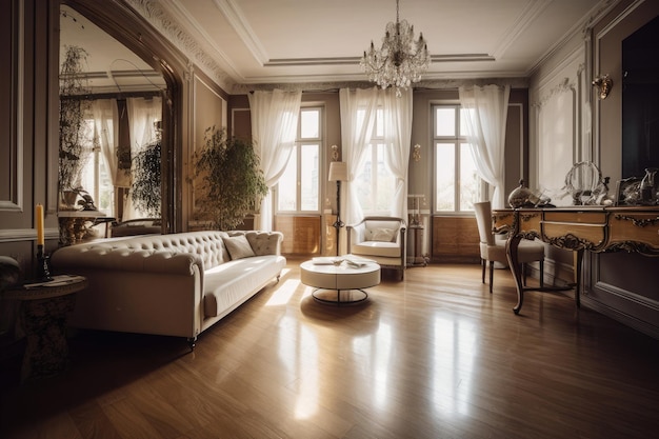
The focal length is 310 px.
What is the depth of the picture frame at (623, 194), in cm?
217.0
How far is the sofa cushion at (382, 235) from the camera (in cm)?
414.8
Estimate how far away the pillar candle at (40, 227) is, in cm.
162.8
